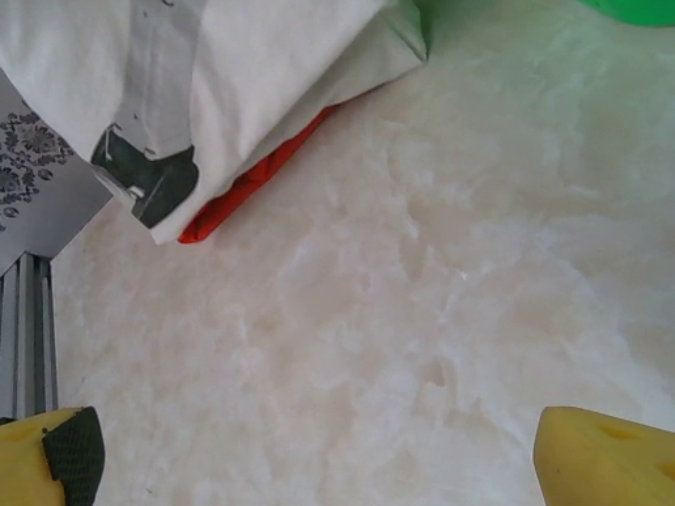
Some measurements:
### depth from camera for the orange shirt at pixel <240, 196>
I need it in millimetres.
377 mm

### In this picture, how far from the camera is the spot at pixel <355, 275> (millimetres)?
291 mm

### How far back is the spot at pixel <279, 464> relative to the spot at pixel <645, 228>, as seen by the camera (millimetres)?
47 mm

